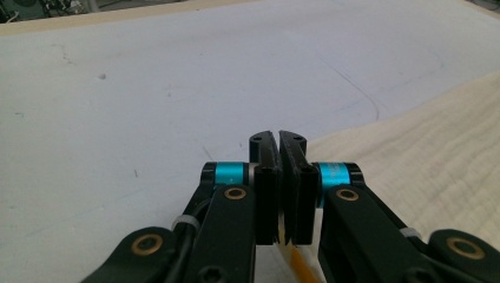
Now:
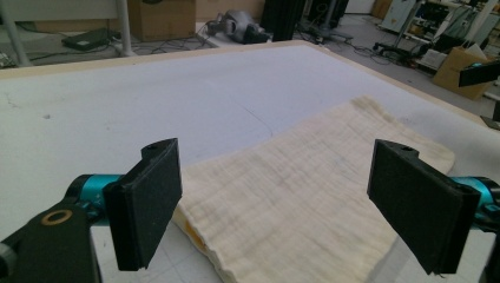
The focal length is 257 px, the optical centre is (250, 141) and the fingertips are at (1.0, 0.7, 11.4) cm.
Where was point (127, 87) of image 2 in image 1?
[191, 40]
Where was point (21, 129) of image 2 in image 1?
[75, 91]
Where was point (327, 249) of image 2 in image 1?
out of view
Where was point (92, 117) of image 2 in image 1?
[151, 78]
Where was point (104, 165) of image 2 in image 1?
[165, 146]
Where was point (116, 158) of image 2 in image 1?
[179, 137]
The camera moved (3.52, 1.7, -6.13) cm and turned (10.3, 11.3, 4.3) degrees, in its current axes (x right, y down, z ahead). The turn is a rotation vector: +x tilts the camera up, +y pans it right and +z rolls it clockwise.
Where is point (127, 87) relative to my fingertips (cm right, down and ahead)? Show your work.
Same point in image 1: (191, 40)
Lens distortion: small
Corrected for the turn = (191, 40) rotated by (-10.3, -11.3, -4.3) degrees = (133, 92)
Parallax in x = 133 - 127 = 6 px, too small to triangulate
Depth ≈ 31.0 cm
Right of the camera = (x - centre x) * depth / focal length = (127 - 250) * 31.0 / 257 = -14.8 cm
Down from the camera = (y - centre y) * depth / focal length = (87 - 141) * 31.0 / 257 = -6.5 cm
From the fingertips = (right, down, depth) - fingertips = (-14.8, -6.5, 31.0) - (1.0, 0.7, 11.4) = (-15.8, -7.2, 19.6) cm
Would closing now pinch that exact spot? no
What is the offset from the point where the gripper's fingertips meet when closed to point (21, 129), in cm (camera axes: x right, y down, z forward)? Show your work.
Same point in image 1: (75, 91)
Lens distortion: small
Corrected for the turn = (75, 91) rotated by (-10.3, -11.3, -4.3) degrees = (-10, 151)
Parallax in x = -10 - 21 = -31 px
Pixels from centre = -10 - 250 = -260 px
Depth = (focal length * move right - pixels from centre * move ahead) / parallax = (257 * 3.52 - (-260) * (-6.13)) / (-31) = (904.64 - 1593.8) / (-31) = -689.16 / (-31) = 22.2 cm
Right of the camera ≈ -20.0 cm
Down from the camera ≈ -1.1 cm
From the fingertips = (right, down, depth) - fingertips = (-20.0, -1.1, 22.2) - (1.0, 0.7, 11.4) = (-21.0, -1.8, 10.8) cm
Would closing now pinch that exact spot? no
